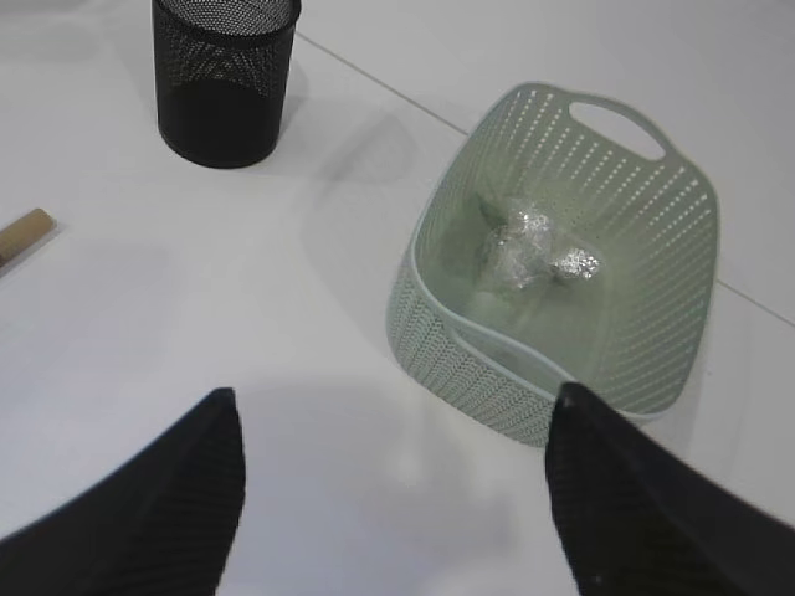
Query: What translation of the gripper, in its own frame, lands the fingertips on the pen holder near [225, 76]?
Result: 89 millimeters to the left / 32 millimeters up / 260 millimeters forward.
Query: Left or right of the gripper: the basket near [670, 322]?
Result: Right.
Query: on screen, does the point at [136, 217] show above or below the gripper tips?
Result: Above.
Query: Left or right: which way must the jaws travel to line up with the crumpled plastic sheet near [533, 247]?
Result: Right.
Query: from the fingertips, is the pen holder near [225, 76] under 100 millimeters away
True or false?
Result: False.
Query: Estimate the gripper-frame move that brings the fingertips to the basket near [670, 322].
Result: 161 millimeters to the right / 97 millimeters down / 204 millimeters forward.
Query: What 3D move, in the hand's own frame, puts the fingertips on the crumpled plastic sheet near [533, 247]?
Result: 92 millimeters to the right / 69 millimeters down / 252 millimeters forward.
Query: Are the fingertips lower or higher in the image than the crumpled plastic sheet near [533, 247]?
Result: Lower.
